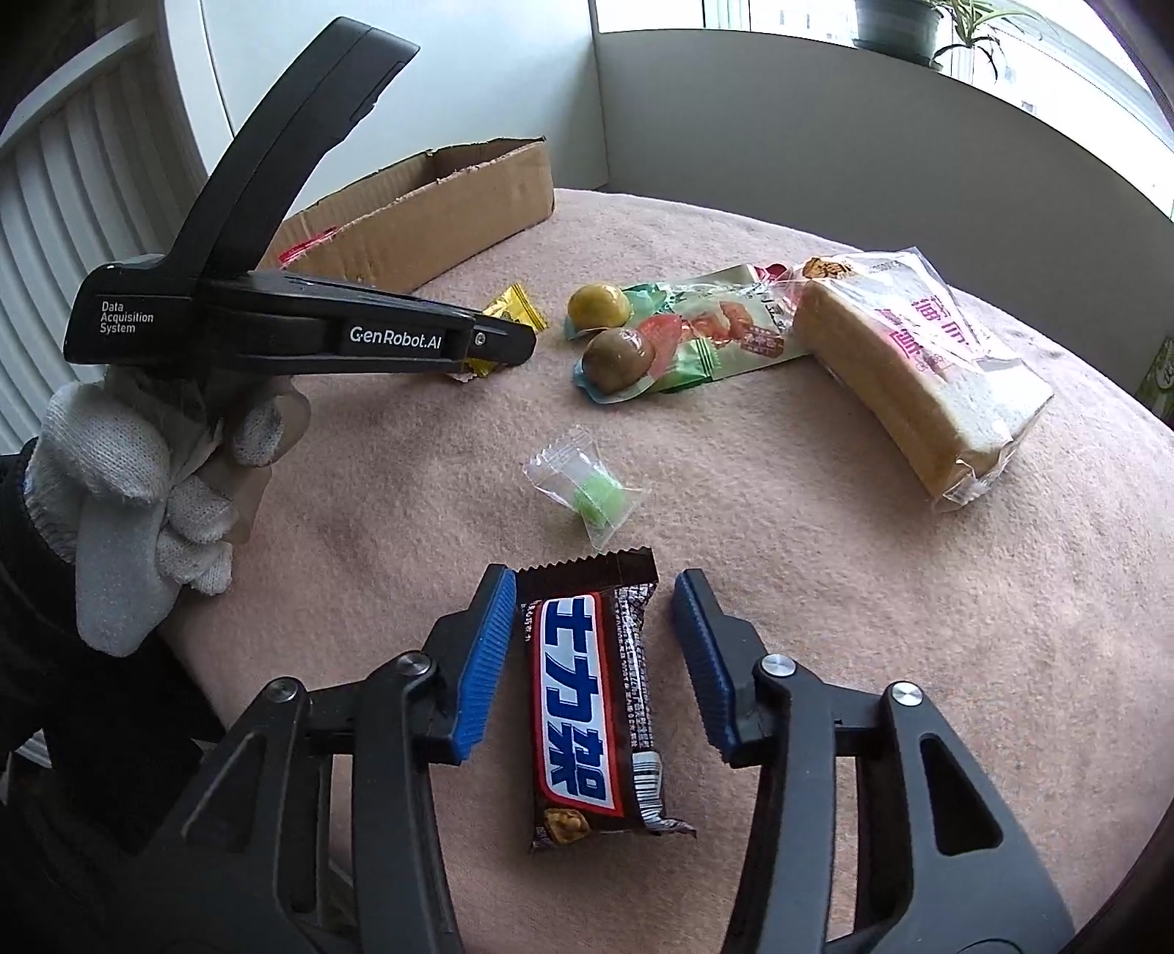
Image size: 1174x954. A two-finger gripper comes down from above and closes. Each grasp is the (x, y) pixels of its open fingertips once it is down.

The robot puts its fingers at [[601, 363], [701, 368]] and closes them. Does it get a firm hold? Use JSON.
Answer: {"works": false, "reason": "too_narrow"}

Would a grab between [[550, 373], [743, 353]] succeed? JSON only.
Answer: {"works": true}

